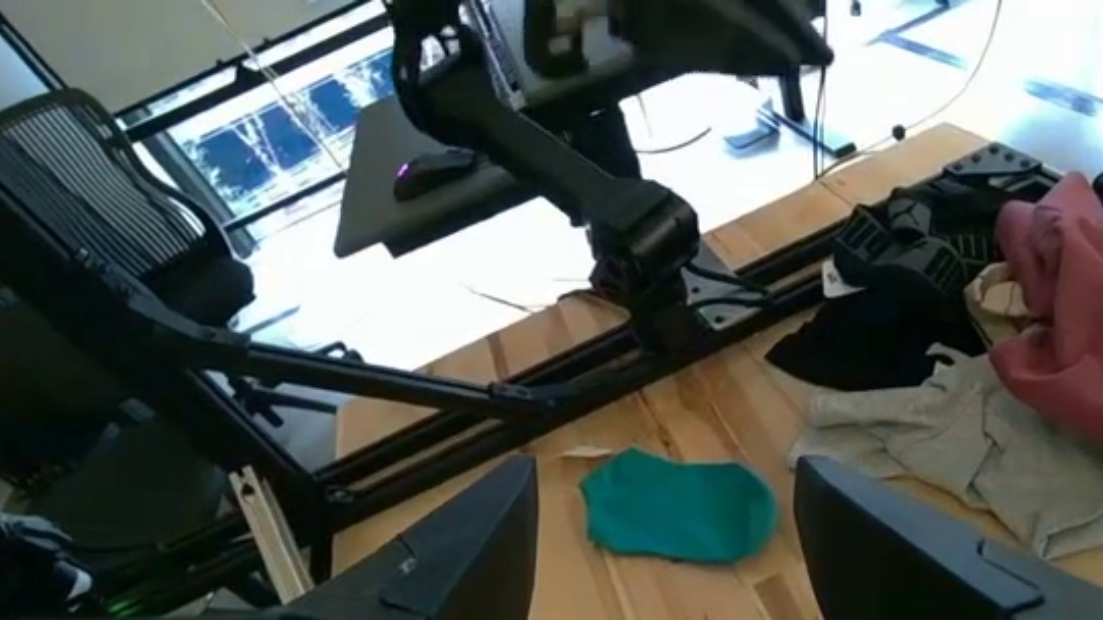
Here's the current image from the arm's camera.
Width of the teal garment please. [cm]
7.4
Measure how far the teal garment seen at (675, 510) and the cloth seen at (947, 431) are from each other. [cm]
19.7
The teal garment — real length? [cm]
15.2
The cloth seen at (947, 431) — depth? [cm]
44.6
